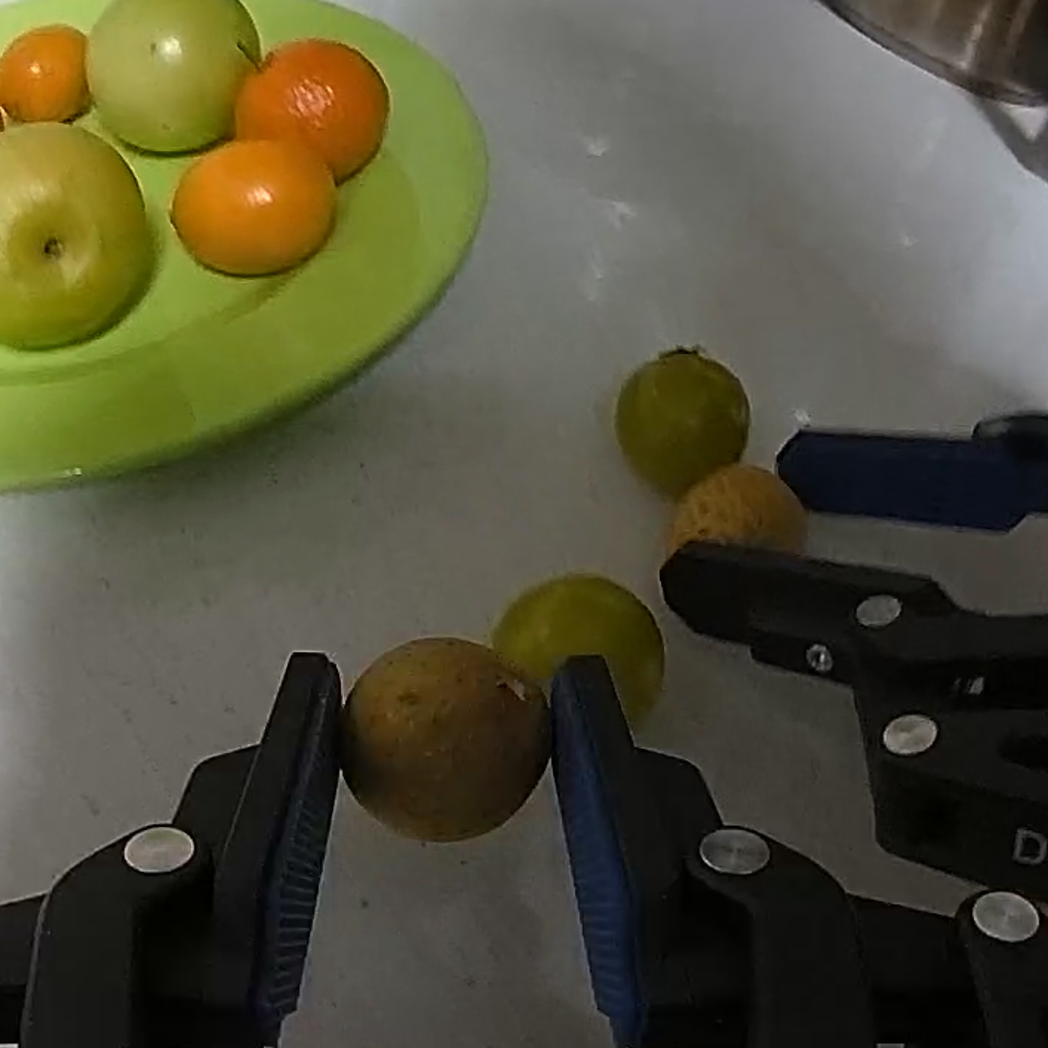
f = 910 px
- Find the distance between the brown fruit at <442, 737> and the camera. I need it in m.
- That's 0.11 m.
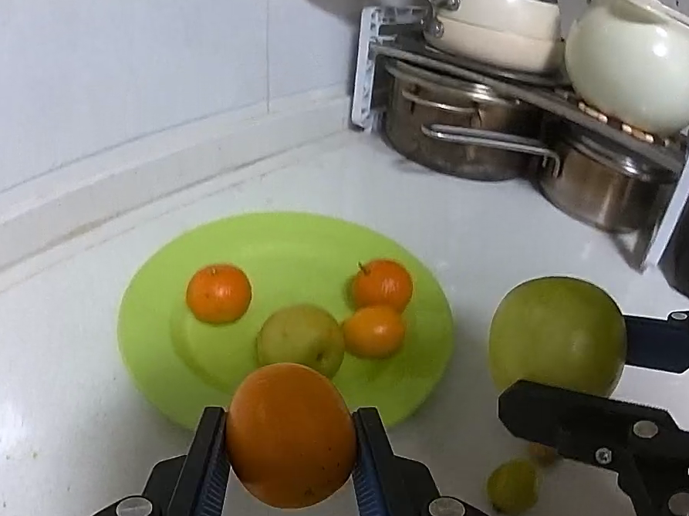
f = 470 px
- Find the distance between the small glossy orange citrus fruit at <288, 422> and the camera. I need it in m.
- That's 0.10 m.
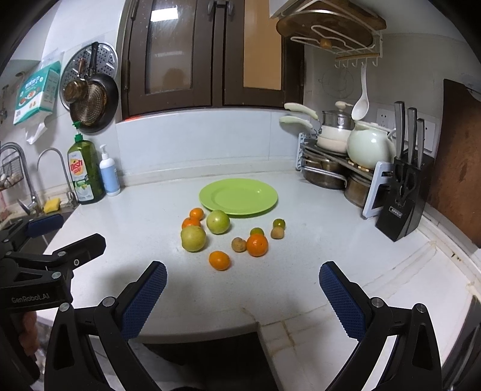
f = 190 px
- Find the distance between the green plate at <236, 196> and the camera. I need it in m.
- That's 0.54 m.
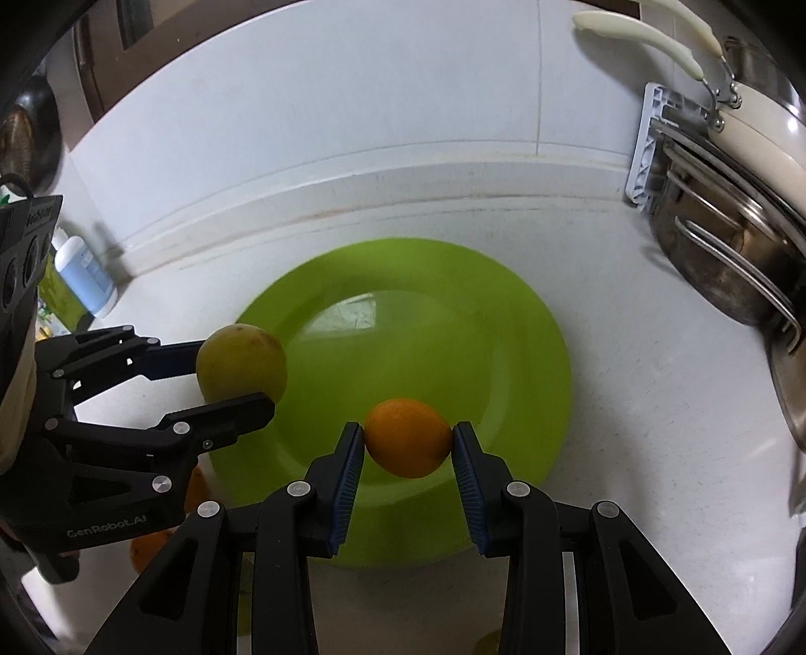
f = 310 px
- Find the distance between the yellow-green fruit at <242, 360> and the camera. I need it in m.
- That's 0.13 m.
